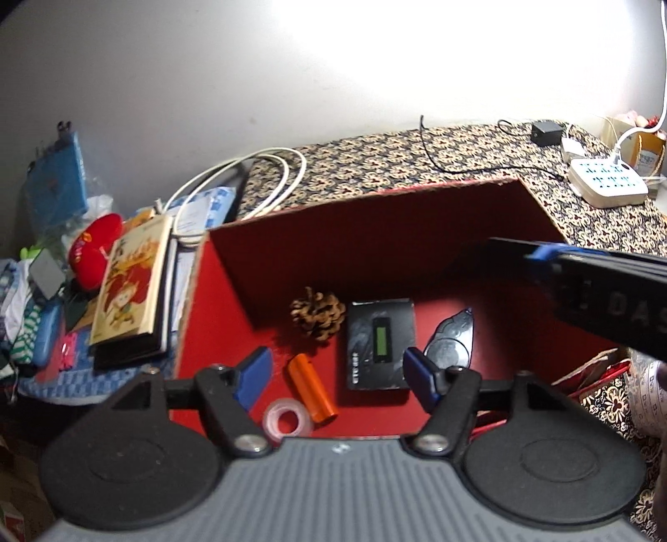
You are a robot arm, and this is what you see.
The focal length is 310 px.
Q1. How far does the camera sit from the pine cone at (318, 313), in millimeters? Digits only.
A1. 290

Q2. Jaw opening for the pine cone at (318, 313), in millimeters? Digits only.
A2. 47

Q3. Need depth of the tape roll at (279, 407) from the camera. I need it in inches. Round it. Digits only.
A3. 10

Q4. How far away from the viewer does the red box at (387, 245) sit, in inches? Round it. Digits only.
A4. 11

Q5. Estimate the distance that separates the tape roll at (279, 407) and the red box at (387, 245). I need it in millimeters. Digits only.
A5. 178

